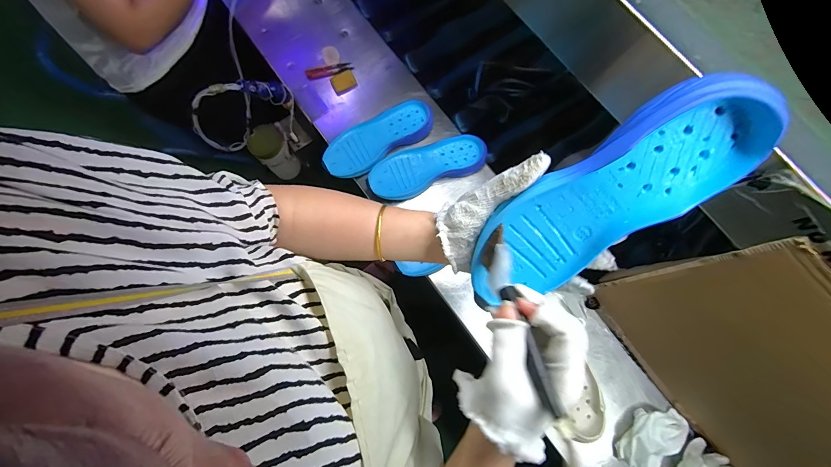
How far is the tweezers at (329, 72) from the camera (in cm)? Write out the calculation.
Edges: (305, 75), (352, 66)
Physical span across the view ≈ 10.3 cm
Apparent span = √((352 - 305)² + (75 - 66)²) = 48 px
Focal length ≈ 350 px
Depth = focal length · physical span / apparent span = 350 · 10.3 / 48 = 75.1 cm
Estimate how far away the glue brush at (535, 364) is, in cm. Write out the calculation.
Edges: (491, 233), (554, 419)
Physical span across the view ≈ 15.5 cm
Apparent span = √((554 - 491)² + (419 - 233)²) = 196 px
Depth = focal length · physical span / apparent span = 350 · 15.5 / 196 = 27.7 cm
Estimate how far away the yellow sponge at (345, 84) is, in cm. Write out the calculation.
Edges: (332, 88), (355, 76)
Physical span across the view ≈ 5.4 cm
Apparent span = √((355 - 332)² + (88 - 76)²) = 26 px
Depth = focal length · physical span / apparent span = 350 · 5.4 / 26 = 72.7 cm
